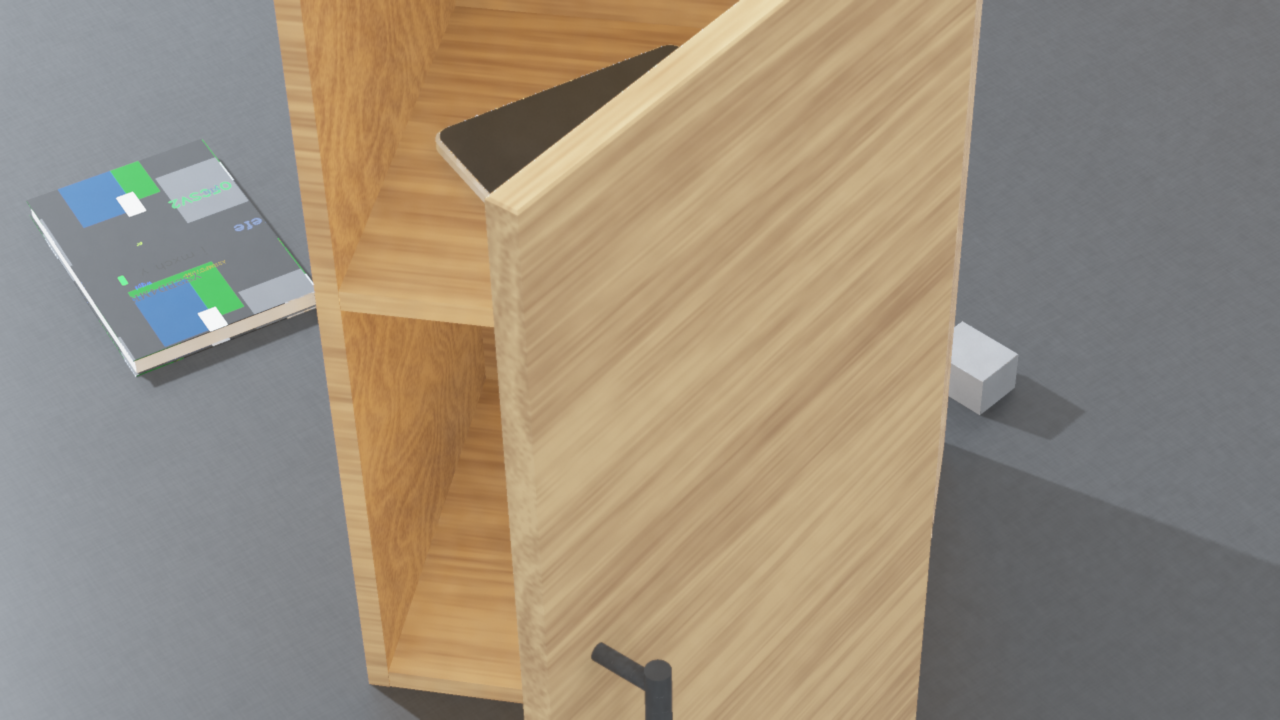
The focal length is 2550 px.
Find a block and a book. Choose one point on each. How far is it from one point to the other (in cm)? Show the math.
Block: pixel (980, 369), depth ~ 153.7 cm
Book: pixel (171, 256), depth ~ 165.2 cm
Gap in the image plane ~ 51.4 cm
Depth gap = 165.2 - 153.7 = 11.5 cm
Total distance = sqrt(gap in the image plane**2 + depth gap**2) = sqrt(51.4**2 + 11.5**2) = 52.7 cm
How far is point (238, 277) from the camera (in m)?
1.635
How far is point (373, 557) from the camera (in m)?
1.331
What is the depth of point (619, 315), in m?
0.893
